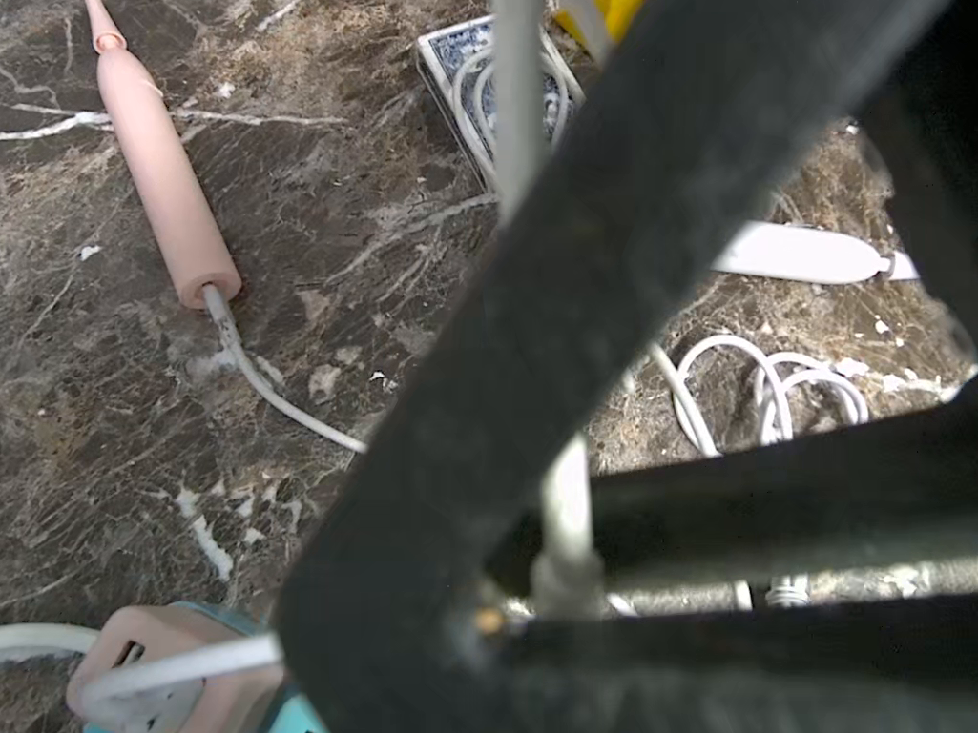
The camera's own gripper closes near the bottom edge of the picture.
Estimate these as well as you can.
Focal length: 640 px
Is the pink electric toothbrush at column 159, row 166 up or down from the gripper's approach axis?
Up
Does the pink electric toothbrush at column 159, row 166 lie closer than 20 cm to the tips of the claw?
No
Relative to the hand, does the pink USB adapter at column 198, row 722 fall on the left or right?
Left
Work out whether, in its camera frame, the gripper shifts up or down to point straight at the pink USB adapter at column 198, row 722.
Down
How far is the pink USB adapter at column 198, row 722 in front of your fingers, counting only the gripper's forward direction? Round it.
Approximately 4 cm
